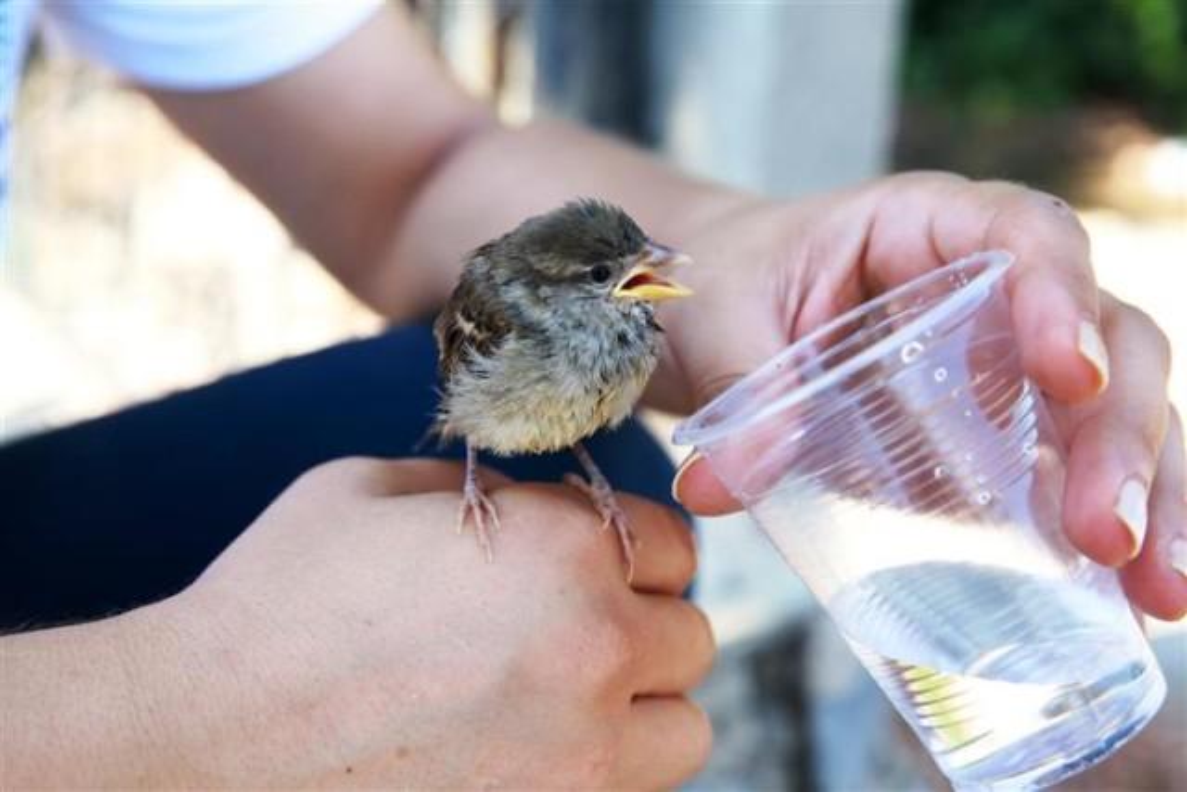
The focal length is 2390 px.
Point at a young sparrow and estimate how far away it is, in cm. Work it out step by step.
Location: (549, 345)
Edges: (483, 546), (601, 204)
Apparent size = √((601 - 483)² + (546 - 204)²) = 362 px
True size ≈ 7.3 cm
Depth = focal length · true size / apparent size = 2390 · 7.3 / 362 = 48.2 cm
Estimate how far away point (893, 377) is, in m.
0.393
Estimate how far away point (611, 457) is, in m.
0.521
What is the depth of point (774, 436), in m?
0.396
